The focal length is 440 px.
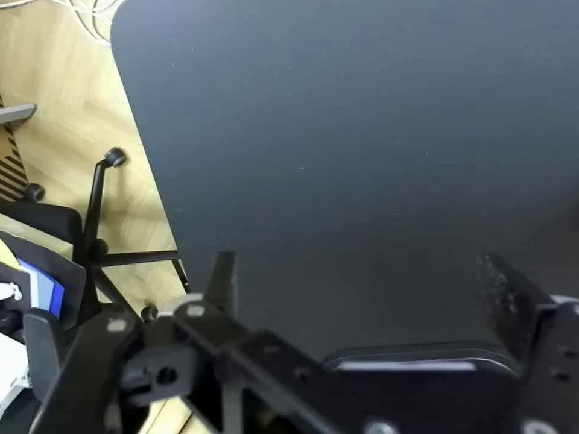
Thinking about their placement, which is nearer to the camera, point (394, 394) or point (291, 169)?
point (394, 394)

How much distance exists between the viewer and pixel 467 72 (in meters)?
0.438

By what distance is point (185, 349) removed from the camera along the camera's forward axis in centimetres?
10.9

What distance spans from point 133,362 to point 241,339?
28 mm

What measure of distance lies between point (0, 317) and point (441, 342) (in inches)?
42.43

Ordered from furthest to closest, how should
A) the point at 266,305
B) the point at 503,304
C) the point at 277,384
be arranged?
1. the point at 266,305
2. the point at 503,304
3. the point at 277,384

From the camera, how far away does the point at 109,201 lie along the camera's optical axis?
68.21 inches

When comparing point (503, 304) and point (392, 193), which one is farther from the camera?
point (392, 193)

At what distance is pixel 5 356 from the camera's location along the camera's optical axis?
1.091m

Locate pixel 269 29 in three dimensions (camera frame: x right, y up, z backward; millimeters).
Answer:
(-21, 195, -462)

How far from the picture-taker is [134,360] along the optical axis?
10.3 centimetres

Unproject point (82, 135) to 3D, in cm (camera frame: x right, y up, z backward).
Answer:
(-78.0, 30.9, -165.0)

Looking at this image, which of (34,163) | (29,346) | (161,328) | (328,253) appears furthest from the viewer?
(34,163)

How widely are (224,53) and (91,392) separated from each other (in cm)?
45.2

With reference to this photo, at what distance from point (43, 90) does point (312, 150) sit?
1513 mm

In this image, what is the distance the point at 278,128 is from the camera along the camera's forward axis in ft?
1.646

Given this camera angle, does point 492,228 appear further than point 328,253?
No

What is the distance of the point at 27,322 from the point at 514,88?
0.973 meters

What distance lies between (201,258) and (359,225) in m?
0.219

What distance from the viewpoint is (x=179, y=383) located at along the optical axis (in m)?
0.115

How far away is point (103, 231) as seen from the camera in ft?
5.895

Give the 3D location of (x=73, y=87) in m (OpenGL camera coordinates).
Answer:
(-0.781, 0.469, -1.583)

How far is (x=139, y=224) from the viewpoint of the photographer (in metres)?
1.738
